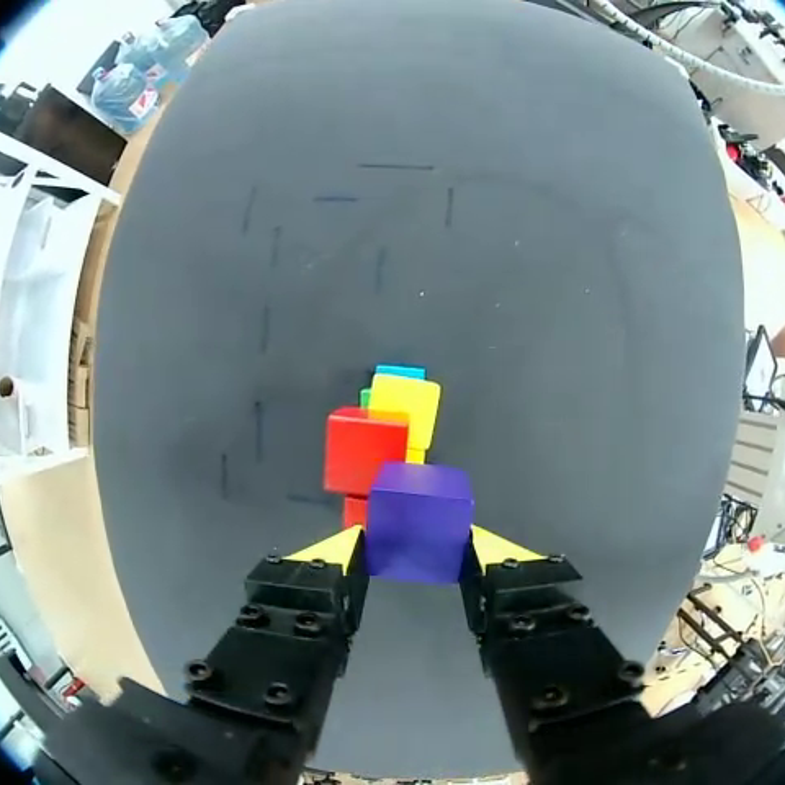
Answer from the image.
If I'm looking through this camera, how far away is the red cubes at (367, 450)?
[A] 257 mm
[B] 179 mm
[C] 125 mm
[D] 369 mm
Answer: [C] 125 mm
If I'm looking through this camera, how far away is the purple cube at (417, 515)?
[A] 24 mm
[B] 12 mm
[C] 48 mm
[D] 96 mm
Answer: [D] 96 mm
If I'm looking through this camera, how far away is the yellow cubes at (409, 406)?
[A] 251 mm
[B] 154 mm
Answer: [B] 154 mm
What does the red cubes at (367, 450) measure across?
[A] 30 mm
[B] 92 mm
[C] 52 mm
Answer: [A] 30 mm
